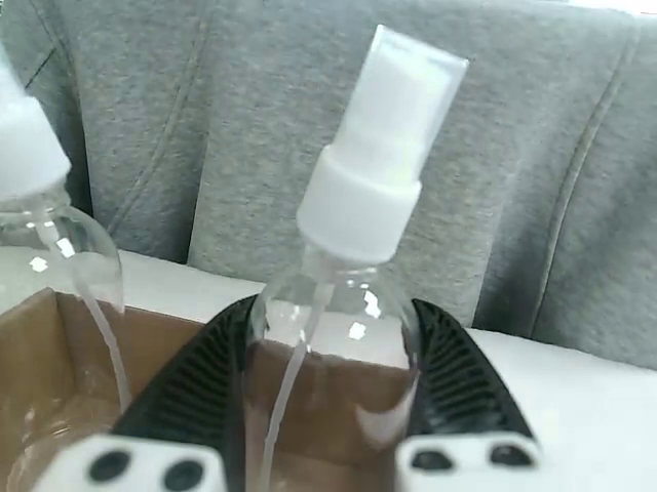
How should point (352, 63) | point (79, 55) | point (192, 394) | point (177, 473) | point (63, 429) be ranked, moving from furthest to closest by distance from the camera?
point (79, 55) → point (352, 63) → point (63, 429) → point (192, 394) → point (177, 473)

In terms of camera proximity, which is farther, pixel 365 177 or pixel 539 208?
pixel 539 208

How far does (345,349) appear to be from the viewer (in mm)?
106

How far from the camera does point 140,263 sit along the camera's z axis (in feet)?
1.024

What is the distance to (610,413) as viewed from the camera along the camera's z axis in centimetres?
24.2

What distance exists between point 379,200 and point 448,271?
17.5 cm

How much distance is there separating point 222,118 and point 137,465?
8.47 inches

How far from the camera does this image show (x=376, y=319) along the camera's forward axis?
10.8 cm

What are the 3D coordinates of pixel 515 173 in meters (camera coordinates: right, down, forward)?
(0.091, -0.037, 0.238)

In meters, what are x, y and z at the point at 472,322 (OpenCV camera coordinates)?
(0.085, 0.048, 0.293)

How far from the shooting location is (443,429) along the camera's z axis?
0.272ft

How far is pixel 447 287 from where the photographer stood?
0.854 feet

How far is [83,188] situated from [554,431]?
0.348 m

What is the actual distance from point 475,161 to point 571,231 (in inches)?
3.03

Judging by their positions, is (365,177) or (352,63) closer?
(365,177)

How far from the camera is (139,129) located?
0.951ft

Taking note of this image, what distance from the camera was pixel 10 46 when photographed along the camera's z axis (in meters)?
0.303
